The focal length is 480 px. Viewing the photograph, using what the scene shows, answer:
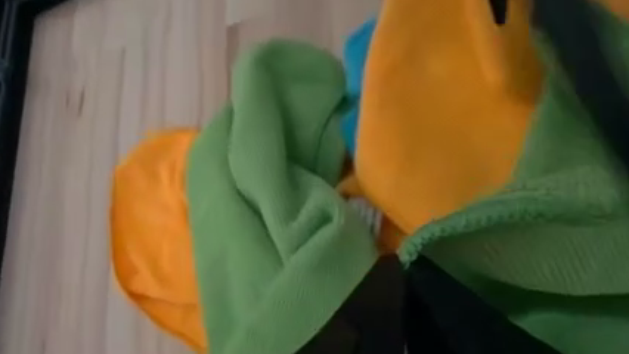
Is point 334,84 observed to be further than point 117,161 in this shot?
No

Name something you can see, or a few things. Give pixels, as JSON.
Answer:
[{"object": "green towel", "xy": [600, 224]}]

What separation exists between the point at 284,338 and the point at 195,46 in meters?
0.27

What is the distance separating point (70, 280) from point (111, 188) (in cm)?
8.5

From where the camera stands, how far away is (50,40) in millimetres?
516

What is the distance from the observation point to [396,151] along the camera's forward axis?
0.23 metres

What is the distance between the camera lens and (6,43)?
0.52 meters

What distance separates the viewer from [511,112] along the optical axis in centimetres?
21.4

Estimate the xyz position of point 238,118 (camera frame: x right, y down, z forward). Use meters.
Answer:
(-0.043, -0.034, 0.285)

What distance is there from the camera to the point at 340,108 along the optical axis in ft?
0.98

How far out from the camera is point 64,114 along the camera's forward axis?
1.537ft

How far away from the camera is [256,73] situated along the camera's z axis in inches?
11.53

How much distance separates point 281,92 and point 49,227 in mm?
265

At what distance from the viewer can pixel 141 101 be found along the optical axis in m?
0.42

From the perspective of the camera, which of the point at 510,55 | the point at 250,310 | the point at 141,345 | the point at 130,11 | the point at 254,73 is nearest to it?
the point at 510,55

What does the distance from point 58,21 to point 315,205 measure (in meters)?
0.42

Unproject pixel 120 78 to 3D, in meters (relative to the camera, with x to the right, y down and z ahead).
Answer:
(-0.170, -0.086, 0.446)

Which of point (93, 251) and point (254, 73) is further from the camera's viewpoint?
point (93, 251)
